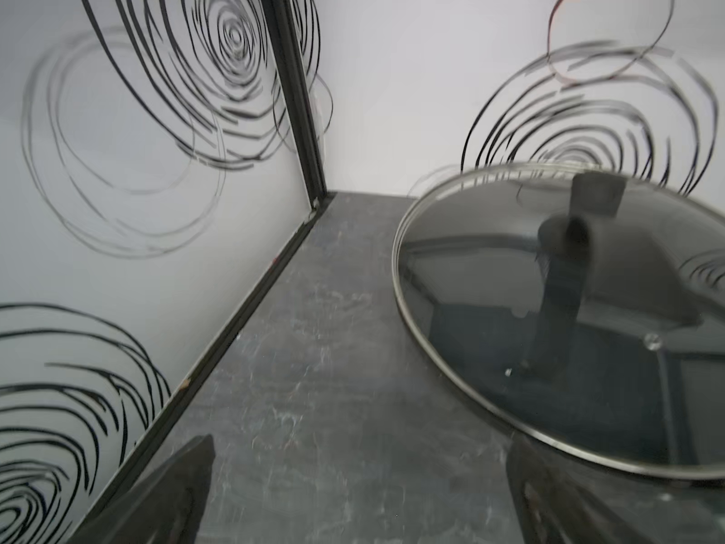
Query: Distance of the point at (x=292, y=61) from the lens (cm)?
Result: Estimated at 47 cm.
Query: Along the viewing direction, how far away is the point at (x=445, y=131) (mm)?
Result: That's 495 mm.
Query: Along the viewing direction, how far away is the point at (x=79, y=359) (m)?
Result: That's 0.27 m.
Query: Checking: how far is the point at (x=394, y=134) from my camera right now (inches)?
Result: About 21 in from the camera.
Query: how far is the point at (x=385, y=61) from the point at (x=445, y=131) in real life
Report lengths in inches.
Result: Around 5 in, point to point.
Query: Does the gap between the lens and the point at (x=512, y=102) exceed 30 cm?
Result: Yep.
